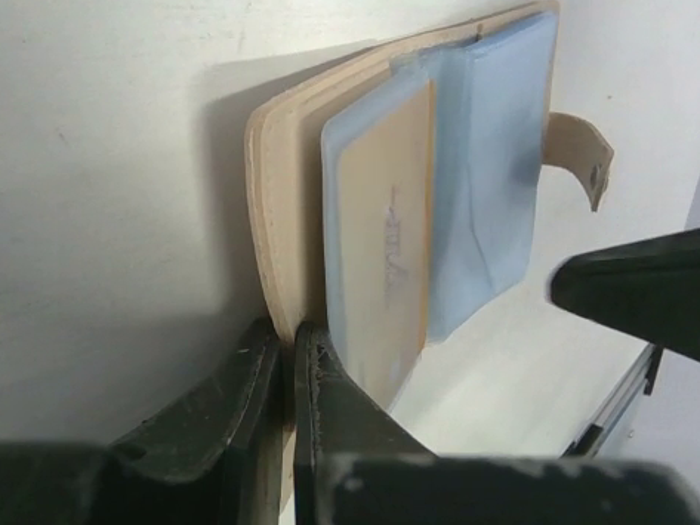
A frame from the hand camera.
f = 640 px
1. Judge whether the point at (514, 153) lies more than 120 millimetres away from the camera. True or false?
True.
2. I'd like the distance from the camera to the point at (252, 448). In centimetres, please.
Approximately 7.6 centimetres.
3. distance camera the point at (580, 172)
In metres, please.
Approximately 0.237 metres.
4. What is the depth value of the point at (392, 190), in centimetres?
Approximately 16.1 centimetres.
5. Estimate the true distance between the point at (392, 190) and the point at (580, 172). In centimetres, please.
Approximately 10.7 centimetres.
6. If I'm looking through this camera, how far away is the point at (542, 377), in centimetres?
Approximately 37.6 centimetres.
